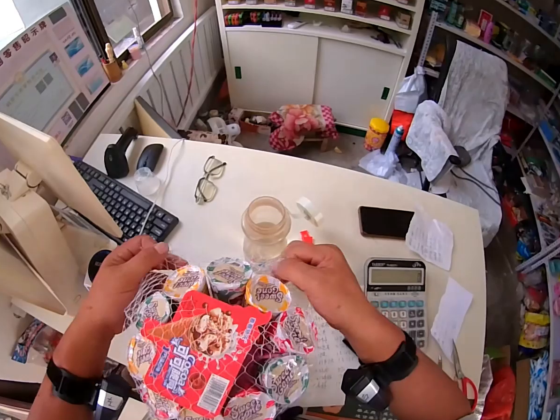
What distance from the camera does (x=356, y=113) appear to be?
210.6cm

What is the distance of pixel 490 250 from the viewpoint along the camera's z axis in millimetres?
1705

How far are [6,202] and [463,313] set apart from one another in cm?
96.6

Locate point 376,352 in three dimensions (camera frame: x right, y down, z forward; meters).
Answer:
(0.113, 0.151, 0.280)

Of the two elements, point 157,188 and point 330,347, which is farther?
point 157,188

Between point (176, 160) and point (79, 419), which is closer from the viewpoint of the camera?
point (79, 419)

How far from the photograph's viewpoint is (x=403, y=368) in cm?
27.1

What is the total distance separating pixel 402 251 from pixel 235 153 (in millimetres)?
481

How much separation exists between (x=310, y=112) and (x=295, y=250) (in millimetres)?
1760

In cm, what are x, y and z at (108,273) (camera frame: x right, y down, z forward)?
(-18.6, 6.7, 27.1)

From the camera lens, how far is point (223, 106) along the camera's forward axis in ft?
7.505

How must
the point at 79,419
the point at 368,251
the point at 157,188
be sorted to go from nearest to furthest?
1. the point at 79,419
2. the point at 368,251
3. the point at 157,188

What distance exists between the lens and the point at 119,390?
0.773 feet

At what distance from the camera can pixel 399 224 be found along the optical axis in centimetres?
65.0

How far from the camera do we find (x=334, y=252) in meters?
0.312

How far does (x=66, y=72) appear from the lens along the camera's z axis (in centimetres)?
75.5

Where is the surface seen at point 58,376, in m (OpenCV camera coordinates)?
(-0.234, 0.178, 0.206)

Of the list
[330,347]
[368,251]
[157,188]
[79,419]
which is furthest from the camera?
[157,188]

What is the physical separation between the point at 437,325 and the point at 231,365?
523mm

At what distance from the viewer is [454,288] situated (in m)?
0.586

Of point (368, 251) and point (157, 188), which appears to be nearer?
point (368, 251)

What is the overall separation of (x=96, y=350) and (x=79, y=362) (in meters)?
0.027

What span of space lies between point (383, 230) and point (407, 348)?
39.5 cm
